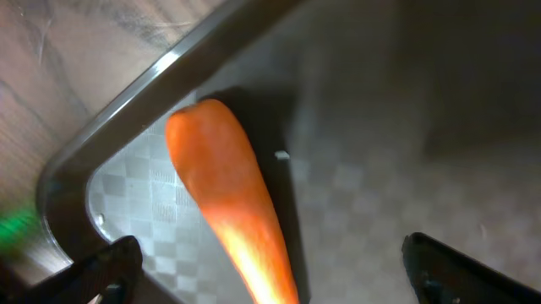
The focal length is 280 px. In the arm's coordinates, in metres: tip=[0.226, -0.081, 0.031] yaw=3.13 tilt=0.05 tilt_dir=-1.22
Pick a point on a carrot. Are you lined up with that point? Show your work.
Carrot: pixel (211, 152)
Where the gripper would land: (271, 205)
Offset right in the picture ≈ -0.023 m
Offset up in the picture ≈ 0.027 m
Picture right, in the arm's axes = (cos(yaw), sin(yaw)) = (cos(3.13), sin(3.13)) = (-1.000, 0.012)
Picture up, in the arm's axes = (-sin(yaw), cos(yaw)) = (-0.012, -1.000)
Move = offset right · picture right + offset up · picture up = -0.023 · (-1.000, 0.012) + 0.027 · (-0.012, -1.000) = (0.023, -0.027) m
Goal = tip + move = (0.226, -0.081) + (0.023, -0.027) = (0.249, -0.108) m
Distance to move = √(0.023² + (-0.027)²) = 0.035 m
Lined up (within 0.02 m)? 0.035 ≥ 0.02, so no
